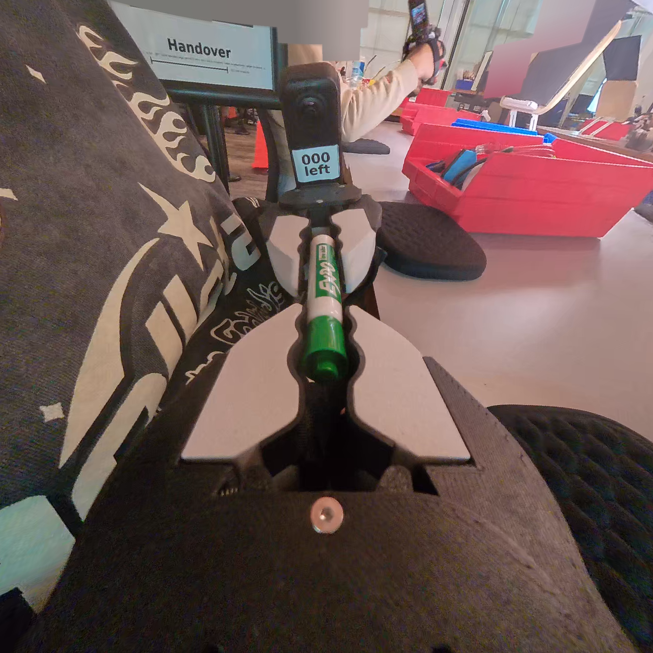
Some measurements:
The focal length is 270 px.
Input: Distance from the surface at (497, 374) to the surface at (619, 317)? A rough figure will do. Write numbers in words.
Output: Nineteen centimetres.
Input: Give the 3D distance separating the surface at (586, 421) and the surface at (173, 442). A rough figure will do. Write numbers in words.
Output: Twenty-one centimetres.
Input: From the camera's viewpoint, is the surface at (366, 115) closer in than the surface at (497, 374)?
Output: No.
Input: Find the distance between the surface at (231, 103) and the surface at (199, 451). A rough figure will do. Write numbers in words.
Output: Fifty-three centimetres.
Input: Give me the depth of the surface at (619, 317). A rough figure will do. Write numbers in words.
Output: Twenty-eight centimetres.
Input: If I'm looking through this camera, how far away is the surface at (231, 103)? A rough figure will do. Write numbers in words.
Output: Forty-three centimetres.
